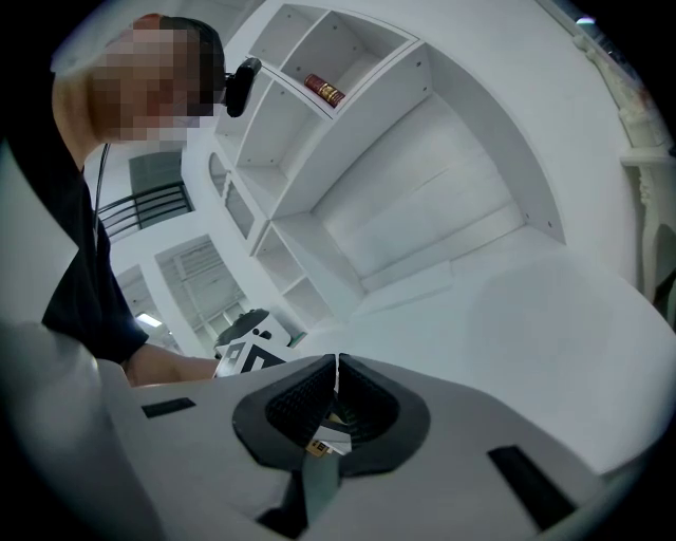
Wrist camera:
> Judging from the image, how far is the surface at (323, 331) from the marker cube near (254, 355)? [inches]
24 in
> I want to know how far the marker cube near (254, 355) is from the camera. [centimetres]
13 cm
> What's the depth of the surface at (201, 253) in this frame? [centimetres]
219 cm
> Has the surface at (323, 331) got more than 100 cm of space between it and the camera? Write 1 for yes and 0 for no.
0
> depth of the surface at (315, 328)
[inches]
32 in
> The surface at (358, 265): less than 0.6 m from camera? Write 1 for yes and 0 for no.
0
